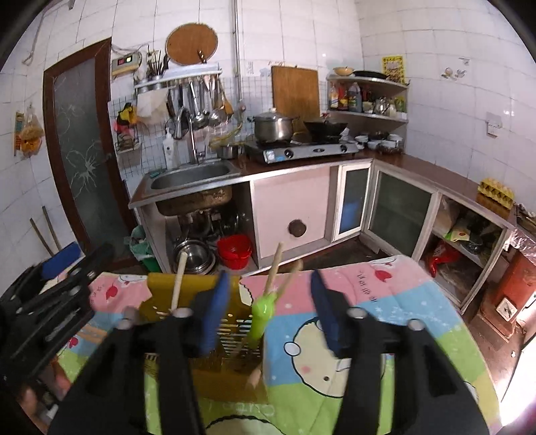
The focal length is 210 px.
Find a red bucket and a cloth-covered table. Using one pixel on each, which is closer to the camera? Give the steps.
Red bucket: pixel (235, 251), depth ≈ 128.3 cm
Cloth-covered table: pixel (385, 301), depth ≈ 30.6 cm
Compare the depths: 30.6 < 128.3
Closer: cloth-covered table
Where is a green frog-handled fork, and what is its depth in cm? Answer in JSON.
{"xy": [263, 316], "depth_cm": 15.7}
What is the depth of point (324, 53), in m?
1.347
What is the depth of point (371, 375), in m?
0.043
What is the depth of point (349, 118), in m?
1.657
